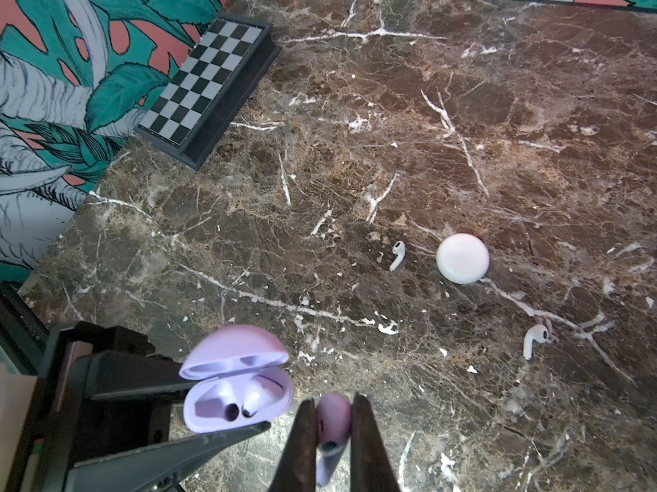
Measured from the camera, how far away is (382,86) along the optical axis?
403 mm

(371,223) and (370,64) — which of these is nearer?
(371,223)

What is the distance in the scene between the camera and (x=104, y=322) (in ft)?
1.291

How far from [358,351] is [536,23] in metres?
0.457

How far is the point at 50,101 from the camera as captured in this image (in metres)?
0.451

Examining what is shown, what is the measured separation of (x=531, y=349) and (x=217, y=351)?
274 millimetres

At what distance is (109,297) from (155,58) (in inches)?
17.33

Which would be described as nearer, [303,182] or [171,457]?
[171,457]

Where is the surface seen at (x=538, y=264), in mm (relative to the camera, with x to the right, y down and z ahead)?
(212, 18, 277)

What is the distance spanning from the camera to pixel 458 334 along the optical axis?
27.5cm

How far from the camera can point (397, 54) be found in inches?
16.37

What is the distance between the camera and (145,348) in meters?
0.178

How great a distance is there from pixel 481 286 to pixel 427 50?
1.068 ft

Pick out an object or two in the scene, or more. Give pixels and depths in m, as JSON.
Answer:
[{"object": "open case", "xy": [237, 396], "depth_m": 0.126}, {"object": "closed white round case", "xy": [463, 259], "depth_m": 0.279}]

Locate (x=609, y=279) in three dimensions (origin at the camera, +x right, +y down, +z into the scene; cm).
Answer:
(26.5, 3.0, 25.7)

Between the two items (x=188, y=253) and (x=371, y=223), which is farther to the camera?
(x=188, y=253)

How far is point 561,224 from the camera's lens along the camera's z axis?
0.284 metres

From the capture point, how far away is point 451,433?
249 mm
